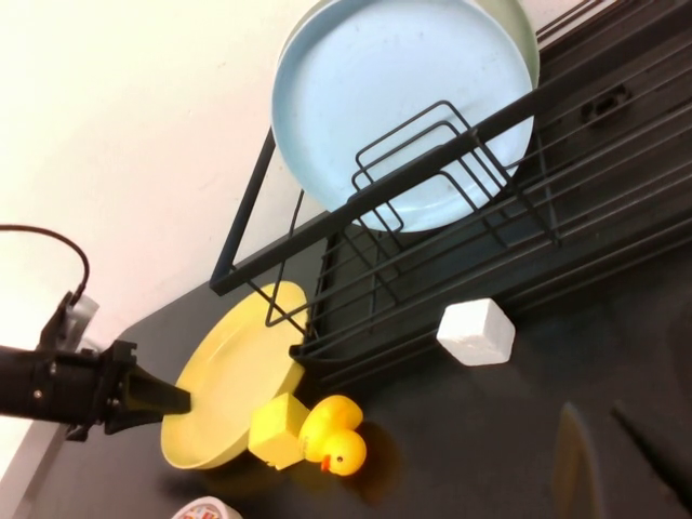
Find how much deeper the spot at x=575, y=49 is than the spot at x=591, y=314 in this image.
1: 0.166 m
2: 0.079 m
1

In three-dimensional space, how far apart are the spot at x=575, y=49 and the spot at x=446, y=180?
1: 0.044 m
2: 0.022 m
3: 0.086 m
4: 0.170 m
4

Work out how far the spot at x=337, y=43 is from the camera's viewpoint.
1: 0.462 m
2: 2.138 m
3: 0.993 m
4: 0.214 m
1

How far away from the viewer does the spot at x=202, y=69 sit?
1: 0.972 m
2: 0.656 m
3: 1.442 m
2

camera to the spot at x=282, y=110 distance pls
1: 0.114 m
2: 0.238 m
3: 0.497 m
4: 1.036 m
3

